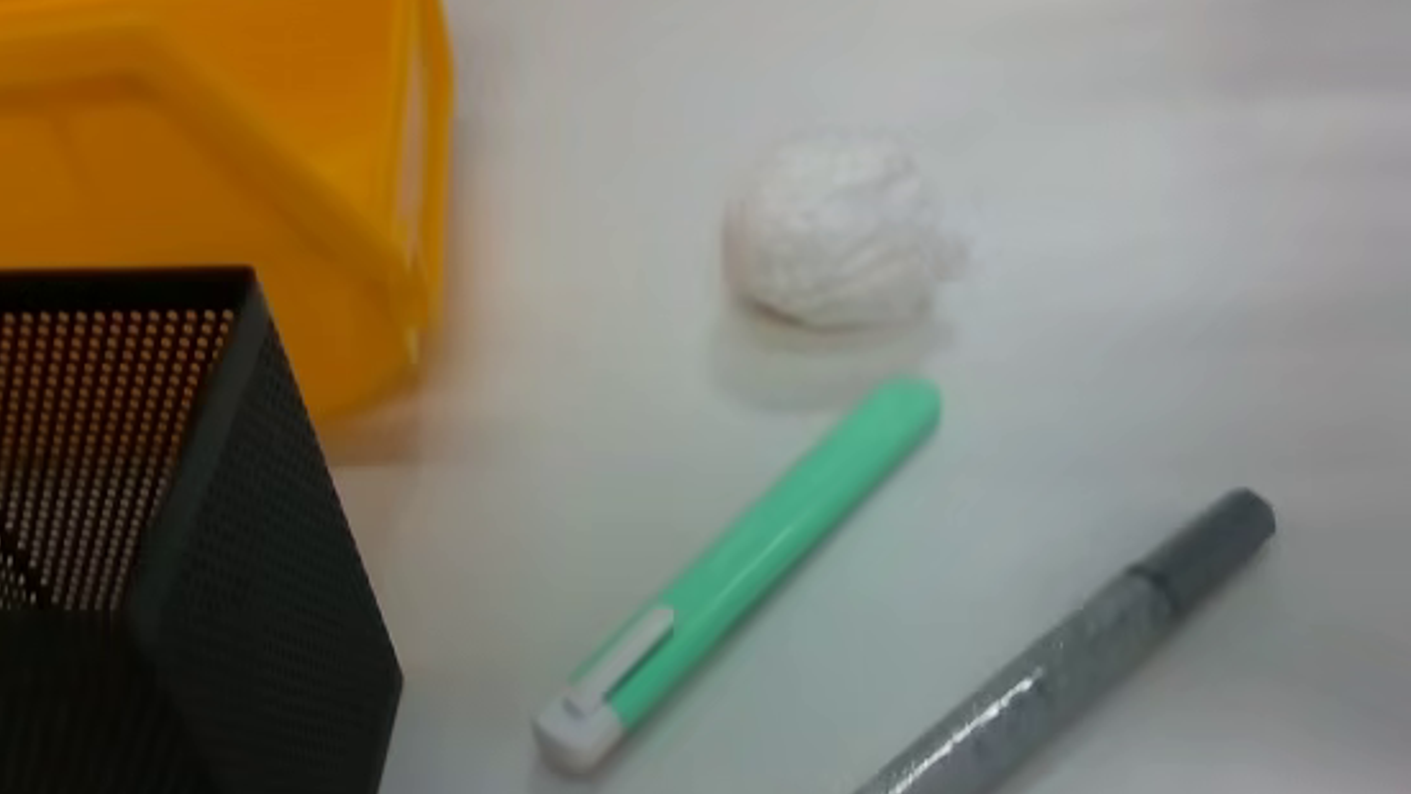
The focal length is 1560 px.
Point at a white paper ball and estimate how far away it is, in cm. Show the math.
Location: (833, 242)
Edges: (725, 229), (941, 229)
Apparent size = 941 - 725 = 216 px
Physical size ≈ 5.1 cm
Distance from the camera = focal length * physical size / apparent size = 1560 * 5.1 / 216 = 36.8 cm
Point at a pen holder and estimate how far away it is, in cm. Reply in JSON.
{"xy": [88, 669], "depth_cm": 21.6}
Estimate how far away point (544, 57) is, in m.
0.484
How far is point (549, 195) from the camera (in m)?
0.437
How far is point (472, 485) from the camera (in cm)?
36.6
